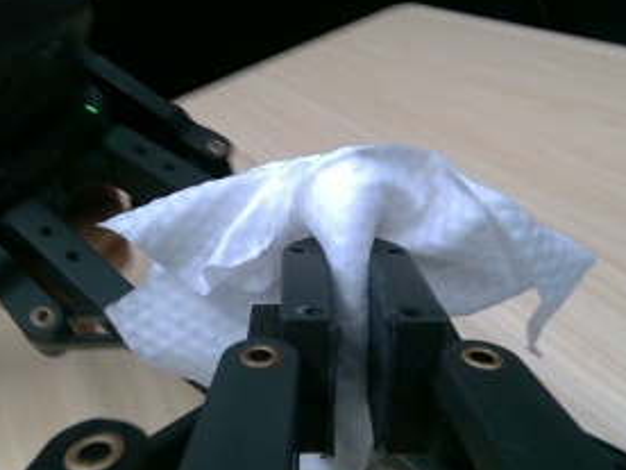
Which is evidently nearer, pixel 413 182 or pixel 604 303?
pixel 413 182

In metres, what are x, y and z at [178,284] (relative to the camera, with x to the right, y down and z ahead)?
(-0.028, 0.010, 0.100)

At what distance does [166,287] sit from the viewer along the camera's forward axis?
0.100 metres

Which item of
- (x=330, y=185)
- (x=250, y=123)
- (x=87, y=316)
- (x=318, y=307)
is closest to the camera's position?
(x=318, y=307)

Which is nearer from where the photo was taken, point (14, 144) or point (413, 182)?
point (413, 182)

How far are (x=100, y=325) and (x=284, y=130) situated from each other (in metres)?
0.307

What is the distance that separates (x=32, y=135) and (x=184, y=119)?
0.046 metres

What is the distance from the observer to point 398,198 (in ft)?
0.333

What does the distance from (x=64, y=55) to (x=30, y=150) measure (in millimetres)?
28

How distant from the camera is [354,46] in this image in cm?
52.3

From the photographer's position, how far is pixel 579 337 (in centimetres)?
22.3

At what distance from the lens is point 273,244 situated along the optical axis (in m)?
0.099

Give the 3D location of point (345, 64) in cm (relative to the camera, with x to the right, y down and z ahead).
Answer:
(3.2, -16.8, 49.0)

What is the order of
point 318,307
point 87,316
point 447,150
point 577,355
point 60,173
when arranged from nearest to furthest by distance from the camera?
point 318,307, point 87,316, point 60,173, point 577,355, point 447,150

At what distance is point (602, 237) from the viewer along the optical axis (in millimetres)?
265

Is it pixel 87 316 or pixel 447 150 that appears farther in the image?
pixel 447 150

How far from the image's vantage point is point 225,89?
495 mm

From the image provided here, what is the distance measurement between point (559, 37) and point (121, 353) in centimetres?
45.3

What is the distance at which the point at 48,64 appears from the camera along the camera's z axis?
12.9cm

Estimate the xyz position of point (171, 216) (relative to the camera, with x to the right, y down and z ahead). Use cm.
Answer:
(-2.8, -0.4, 9.7)

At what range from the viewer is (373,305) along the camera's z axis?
8.5 centimetres

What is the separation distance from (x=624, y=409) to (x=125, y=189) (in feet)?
0.671

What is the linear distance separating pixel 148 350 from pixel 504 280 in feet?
0.283
